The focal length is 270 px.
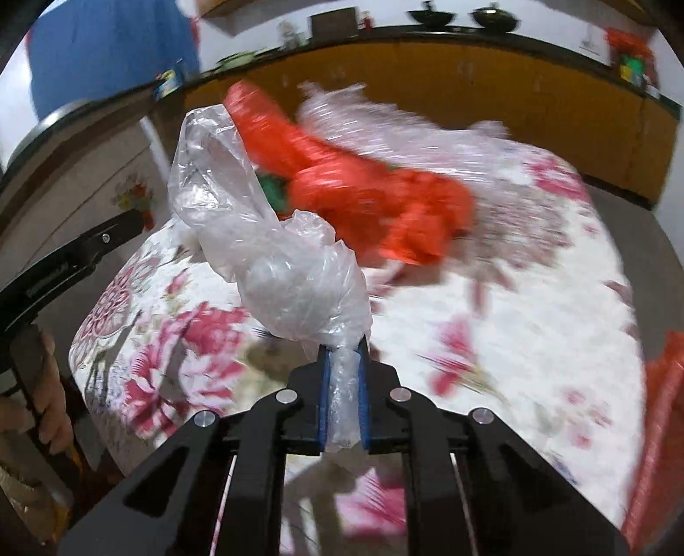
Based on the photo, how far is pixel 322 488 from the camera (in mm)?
101

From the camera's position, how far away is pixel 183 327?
18.6cm

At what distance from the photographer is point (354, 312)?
0.11 m

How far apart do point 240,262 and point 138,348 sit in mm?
170

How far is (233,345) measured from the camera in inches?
6.63

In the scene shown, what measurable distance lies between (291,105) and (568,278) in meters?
1.96

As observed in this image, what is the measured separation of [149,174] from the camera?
29.03 inches

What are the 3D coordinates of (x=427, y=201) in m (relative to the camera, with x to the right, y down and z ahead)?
(0.057, -0.051, 0.168)

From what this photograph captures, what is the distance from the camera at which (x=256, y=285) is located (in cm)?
10.1

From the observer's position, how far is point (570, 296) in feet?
0.47

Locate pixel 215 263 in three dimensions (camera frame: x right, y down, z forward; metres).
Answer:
(-0.054, -0.006, 0.105)

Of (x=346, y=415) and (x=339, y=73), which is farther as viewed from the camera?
(x=339, y=73)

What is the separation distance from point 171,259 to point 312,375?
0.822 ft

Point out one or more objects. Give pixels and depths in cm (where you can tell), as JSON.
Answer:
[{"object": "clear plastic bag", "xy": [256, 238]}, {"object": "floral tablecloth", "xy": [540, 320], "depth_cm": 13.8}]

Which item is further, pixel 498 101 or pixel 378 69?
pixel 378 69

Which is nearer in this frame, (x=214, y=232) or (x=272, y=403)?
(x=272, y=403)

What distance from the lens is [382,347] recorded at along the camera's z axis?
152 mm

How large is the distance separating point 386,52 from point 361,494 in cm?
171.7
